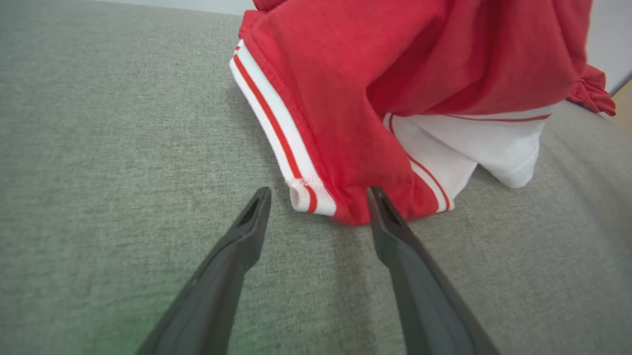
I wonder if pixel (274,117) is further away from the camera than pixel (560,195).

No

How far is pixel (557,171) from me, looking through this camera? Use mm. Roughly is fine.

193 mm

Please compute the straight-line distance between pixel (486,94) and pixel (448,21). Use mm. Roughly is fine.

37 mm

